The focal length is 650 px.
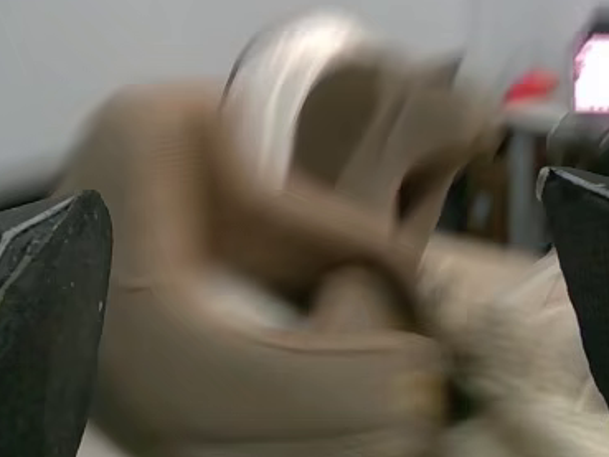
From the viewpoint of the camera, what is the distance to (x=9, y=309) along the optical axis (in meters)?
0.066

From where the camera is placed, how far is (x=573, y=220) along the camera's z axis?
0.099 metres

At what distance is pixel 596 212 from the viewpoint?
0.092 meters

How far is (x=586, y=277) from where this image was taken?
9.6 centimetres

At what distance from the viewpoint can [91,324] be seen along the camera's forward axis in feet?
0.293

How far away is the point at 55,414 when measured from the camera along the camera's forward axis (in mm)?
75

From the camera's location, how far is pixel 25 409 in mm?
67
